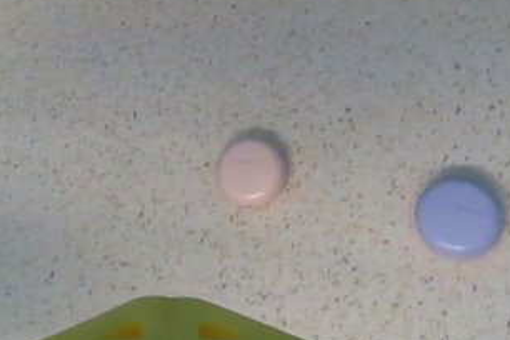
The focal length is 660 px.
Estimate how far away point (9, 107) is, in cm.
59.7
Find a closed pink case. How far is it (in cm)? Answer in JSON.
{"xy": [252, 170], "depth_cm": 45.4}
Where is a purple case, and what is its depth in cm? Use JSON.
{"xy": [459, 215], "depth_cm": 38.8}
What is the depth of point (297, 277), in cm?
43.0
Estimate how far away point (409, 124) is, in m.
0.44
